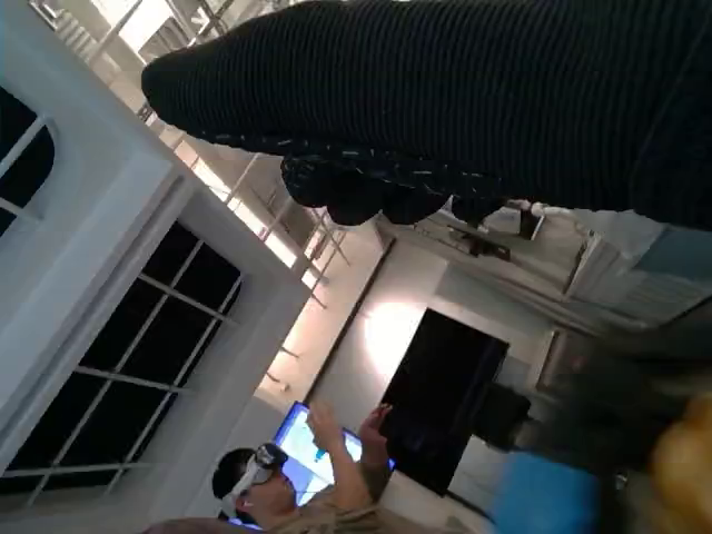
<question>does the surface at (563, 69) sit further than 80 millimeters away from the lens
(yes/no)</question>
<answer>No.</answer>
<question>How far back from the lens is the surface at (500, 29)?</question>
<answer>The surface at (500, 29) appears at a camera distance of 60 millimeters.</answer>
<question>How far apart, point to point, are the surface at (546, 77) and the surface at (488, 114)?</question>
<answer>distance from the surface at (546, 77) to the surface at (488, 114) is roughly 8 millimeters</answer>
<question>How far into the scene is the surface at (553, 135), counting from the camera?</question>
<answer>The surface at (553, 135) appears at a camera distance of 59 millimeters.</answer>
